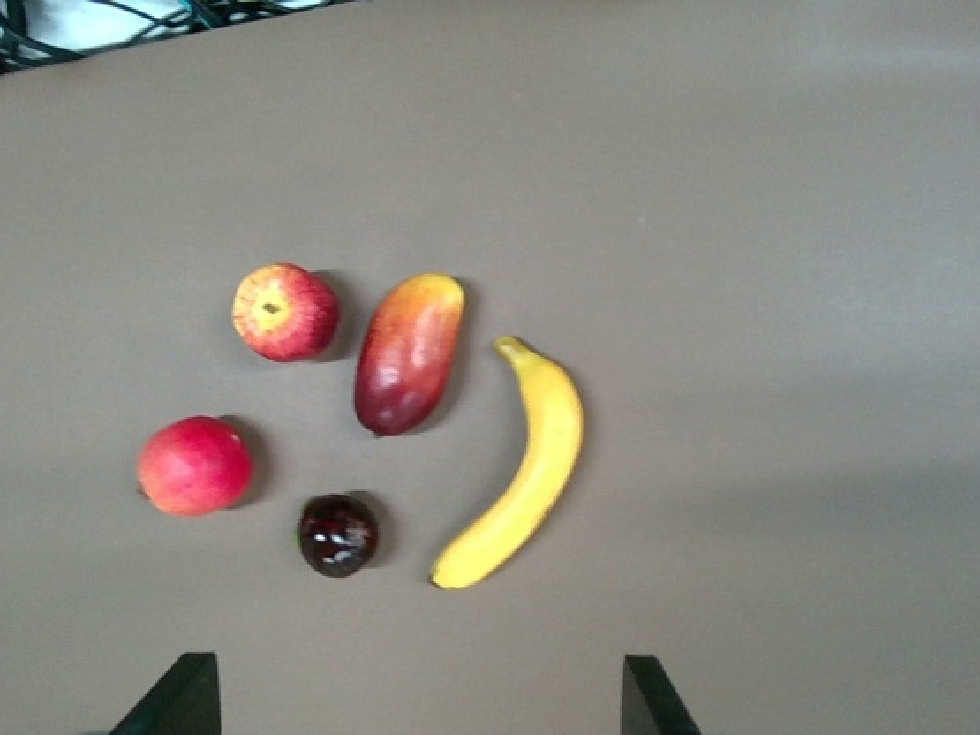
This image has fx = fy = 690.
- remaining fingertip advance to the apple: 13 inches
- three-part end effector move to the banana: 2 inches to the right / 0 inches up / 13 inches forward
- required lateral move for the apple: left
- up-down alignment to the apple, tool frame: 5 inches up
